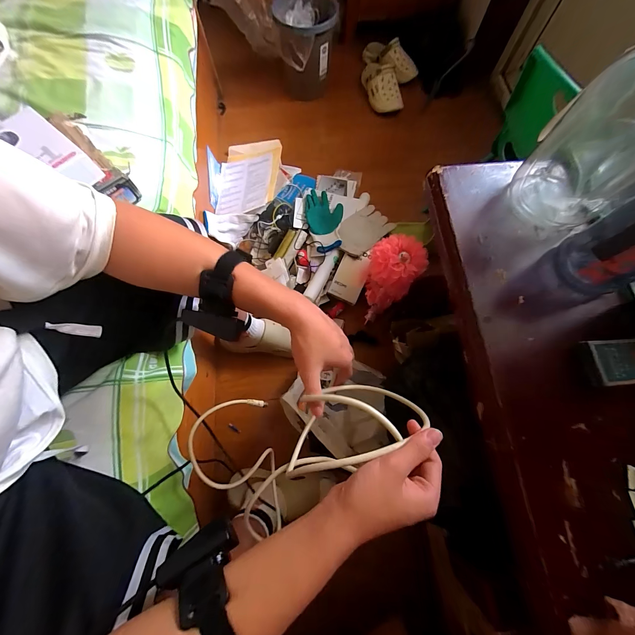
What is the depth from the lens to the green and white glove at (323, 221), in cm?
91.4
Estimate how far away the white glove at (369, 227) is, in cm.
91.5
